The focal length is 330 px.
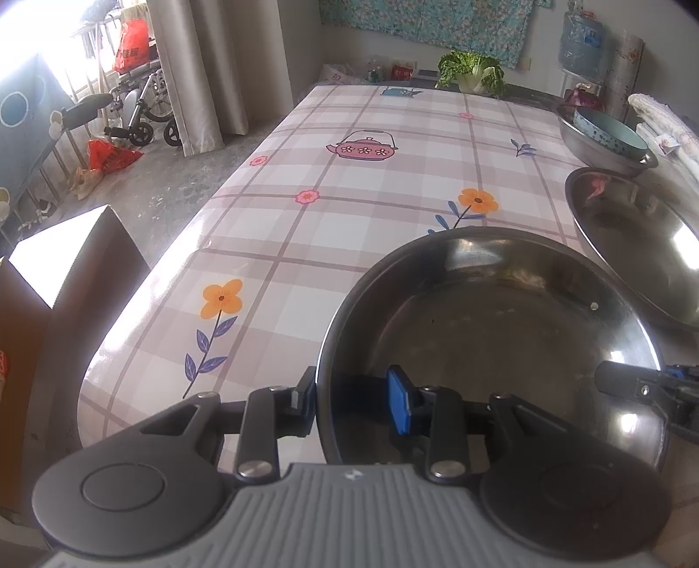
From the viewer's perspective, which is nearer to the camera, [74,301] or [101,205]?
[74,301]

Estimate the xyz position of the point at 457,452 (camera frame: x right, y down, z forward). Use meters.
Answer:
(0.024, 0.035, 0.065)

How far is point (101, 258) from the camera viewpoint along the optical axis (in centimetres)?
44.3

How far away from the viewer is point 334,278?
212mm

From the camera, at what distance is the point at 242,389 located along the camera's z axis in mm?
166

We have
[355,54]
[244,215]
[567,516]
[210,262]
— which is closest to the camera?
[567,516]

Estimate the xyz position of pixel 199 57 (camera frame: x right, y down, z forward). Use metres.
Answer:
(-0.653, -1.030, 0.997)

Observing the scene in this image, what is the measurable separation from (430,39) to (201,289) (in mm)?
2046

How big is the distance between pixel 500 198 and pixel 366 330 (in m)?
0.191

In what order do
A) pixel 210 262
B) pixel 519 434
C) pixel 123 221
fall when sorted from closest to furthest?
pixel 519 434 → pixel 210 262 → pixel 123 221

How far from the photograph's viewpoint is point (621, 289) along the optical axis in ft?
0.464

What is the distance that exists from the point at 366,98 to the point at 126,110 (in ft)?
4.850

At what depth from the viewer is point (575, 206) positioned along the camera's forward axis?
208mm

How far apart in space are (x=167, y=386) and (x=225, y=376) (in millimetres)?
40

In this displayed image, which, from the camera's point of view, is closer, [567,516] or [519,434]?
[567,516]

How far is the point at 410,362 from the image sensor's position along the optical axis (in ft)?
0.531

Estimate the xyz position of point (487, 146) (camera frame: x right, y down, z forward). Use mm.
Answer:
(155, -173, 322)

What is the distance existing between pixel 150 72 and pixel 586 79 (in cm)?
244.2

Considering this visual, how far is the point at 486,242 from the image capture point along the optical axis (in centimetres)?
17.4

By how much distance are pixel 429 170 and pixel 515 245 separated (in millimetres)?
151

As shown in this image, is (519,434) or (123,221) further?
(123,221)

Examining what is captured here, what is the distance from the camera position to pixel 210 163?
128.0cm

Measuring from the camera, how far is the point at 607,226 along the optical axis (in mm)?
234
